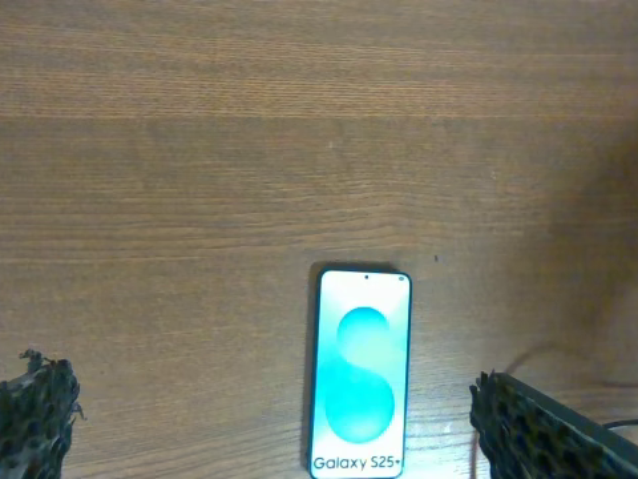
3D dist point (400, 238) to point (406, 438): 160 mm
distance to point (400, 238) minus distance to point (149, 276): 57 mm
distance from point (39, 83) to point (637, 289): 536 mm
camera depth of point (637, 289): 423 mm
